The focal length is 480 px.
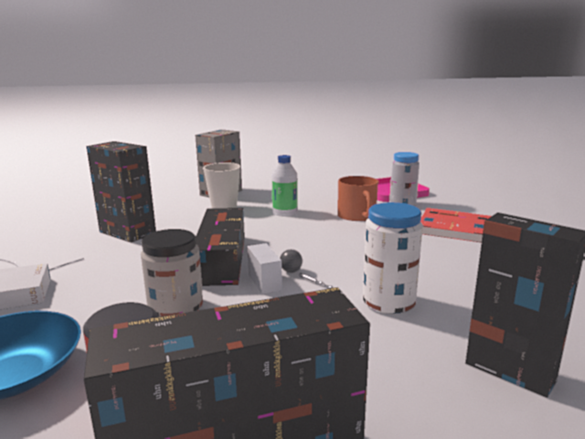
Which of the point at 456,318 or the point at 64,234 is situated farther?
the point at 64,234

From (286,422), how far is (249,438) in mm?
31

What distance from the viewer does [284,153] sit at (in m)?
1.707

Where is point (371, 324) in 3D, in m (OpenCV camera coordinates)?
(0.108, 0.143, 0.653)

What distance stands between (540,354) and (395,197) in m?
0.639

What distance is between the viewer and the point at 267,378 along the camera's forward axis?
0.363 meters

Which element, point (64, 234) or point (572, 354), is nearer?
point (572, 354)

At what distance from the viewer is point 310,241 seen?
0.930m

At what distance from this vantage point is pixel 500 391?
52.4cm

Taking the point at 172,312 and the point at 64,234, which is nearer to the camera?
the point at 172,312

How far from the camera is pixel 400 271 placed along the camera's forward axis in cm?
64.7

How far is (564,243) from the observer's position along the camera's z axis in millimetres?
461

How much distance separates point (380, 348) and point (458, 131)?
5.655 ft

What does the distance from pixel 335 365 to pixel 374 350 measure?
9.12 inches

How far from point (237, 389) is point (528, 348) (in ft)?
1.089

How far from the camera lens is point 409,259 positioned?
2.114 ft

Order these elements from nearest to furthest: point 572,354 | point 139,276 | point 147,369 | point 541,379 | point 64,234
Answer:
1. point 147,369
2. point 541,379
3. point 572,354
4. point 139,276
5. point 64,234

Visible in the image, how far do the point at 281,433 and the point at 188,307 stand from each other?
316mm

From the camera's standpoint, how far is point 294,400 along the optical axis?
1.241 ft

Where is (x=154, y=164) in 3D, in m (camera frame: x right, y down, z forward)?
(-0.449, -0.180, 1.563)

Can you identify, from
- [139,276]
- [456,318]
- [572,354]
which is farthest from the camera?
[139,276]

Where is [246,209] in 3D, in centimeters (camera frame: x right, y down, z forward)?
(-10.7, -2.2, 111.6)

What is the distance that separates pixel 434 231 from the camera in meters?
0.951
